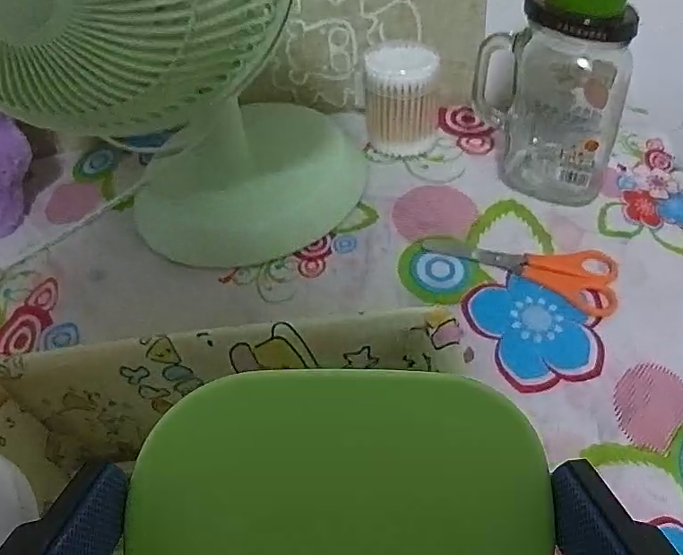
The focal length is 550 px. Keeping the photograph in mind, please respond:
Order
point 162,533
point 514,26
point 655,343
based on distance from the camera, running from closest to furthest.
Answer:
point 162,533, point 655,343, point 514,26

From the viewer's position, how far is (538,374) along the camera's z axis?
281 mm

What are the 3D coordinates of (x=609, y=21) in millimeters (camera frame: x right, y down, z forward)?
(153, -149, 266)

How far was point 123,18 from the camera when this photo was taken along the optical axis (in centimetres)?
18.6

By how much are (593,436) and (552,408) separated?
2.7 centimetres

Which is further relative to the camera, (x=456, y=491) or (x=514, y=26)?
(x=514, y=26)

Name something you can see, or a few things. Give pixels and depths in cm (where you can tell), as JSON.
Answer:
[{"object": "cotton-swab tub", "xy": [401, 95], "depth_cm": 37.4}, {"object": "floral tablecloth", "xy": [656, 401], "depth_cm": 26.1}, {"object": "glass mug jar", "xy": [567, 122]}, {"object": "green rounded case", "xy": [339, 535], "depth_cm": 10.0}]

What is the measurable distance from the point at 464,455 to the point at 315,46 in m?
0.40

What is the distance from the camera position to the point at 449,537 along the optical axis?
10.0cm

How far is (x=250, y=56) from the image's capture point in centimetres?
23.1

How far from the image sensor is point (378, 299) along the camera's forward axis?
32.5cm

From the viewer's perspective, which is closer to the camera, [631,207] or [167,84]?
[167,84]

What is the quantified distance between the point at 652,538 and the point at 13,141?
0.46 m

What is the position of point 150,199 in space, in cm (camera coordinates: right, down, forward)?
(-14.0, -5.8, 38.5)

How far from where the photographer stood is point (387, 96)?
378 millimetres

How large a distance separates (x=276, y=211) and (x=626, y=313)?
231mm

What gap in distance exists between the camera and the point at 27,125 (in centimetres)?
44.9

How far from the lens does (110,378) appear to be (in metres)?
0.20
